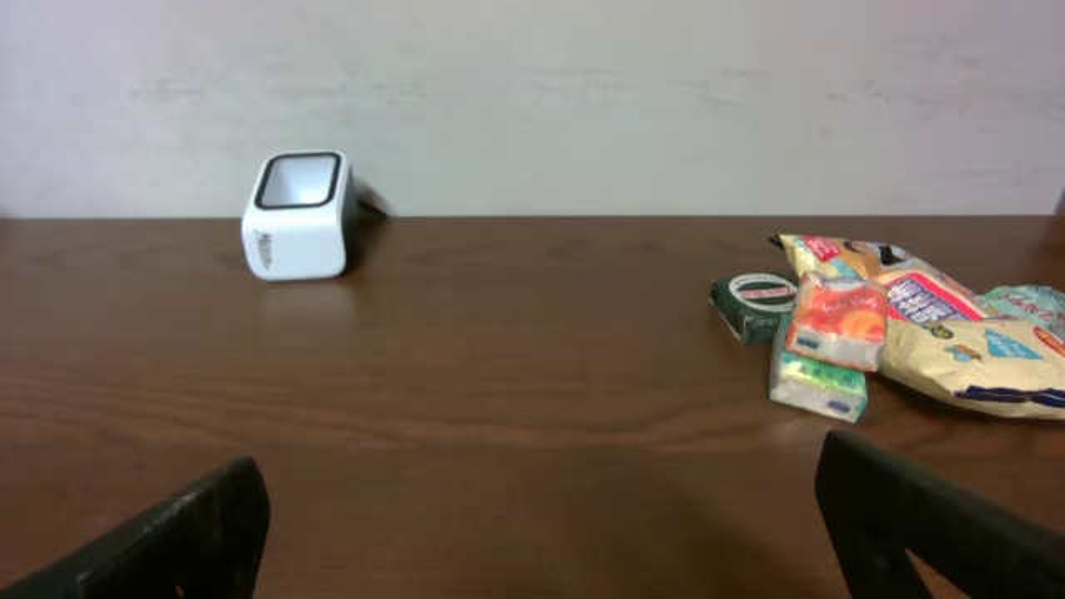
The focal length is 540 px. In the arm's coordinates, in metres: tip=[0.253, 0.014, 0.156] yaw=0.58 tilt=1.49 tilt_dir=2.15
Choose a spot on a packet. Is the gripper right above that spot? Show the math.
Packet: at (816, 385)
Where the gripper would land: below the image
Offset right in the image: about 0.175 m
Offset up in the image: about 0.197 m
Image right, in the arm's axes = (cos(yaw), sin(yaw)) = (cos(0.58), sin(0.58)) = (0.836, 0.548)
Image up, in the arm's axes = (-sin(yaw), cos(yaw)) = (-0.548, 0.836)
Move = offset right * image right + offset up * image up = 0.175 * (0.836, 0.548) + 0.197 * (-0.548, 0.836) = (0.038, 0.261) m
Goal = tip + move = (0.253, 0.014) + (0.038, 0.261) = (0.291, 0.275) m
Length of the move = sqrt(0.038^2 + 0.261^2) = 0.264 m
Lined up (within 0.02 m)? 0.264 >= 0.02, so no
